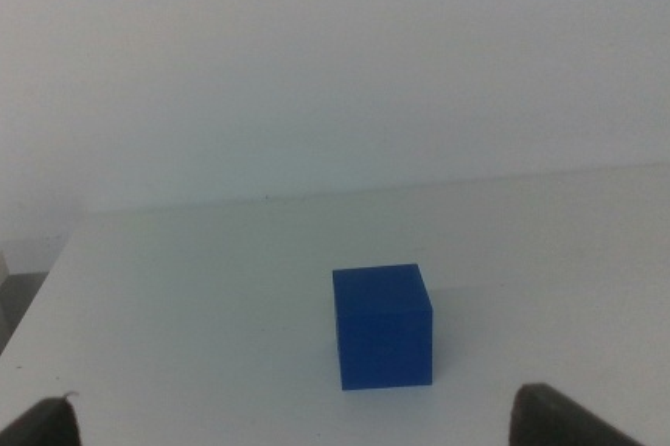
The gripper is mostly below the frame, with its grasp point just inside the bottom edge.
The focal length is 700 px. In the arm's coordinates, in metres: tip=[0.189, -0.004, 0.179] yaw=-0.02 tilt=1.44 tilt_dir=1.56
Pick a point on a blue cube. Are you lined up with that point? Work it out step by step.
Blue cube: pixel (384, 311)
Going straight down, the gripper lands: below the image
Gap right in the image ≈ 0.046 m
Gap up in the image ≈ 0.220 m
Image right, in the arm's axes = (cos(yaw), sin(yaw)) = (cos(-0.02), sin(-0.02)) = (1.000, -0.020)
Image up, in the arm's axes = (-sin(yaw), cos(yaw)) = (0.020, 1.000)
Move = gap right × image right + gap up × image up = 0.046 × (1.000, -0.020) + 0.220 × (0.020, 1.000) = (0.050, 0.219) m
New position = tip + move = (0.189, -0.004) + (0.050, 0.219) = (0.239, 0.215) m
Distance to move = √(0.050² + 0.219²) = 0.225 m
Lined up (within 0.02 m)? 0.225 ≥ 0.02, so no
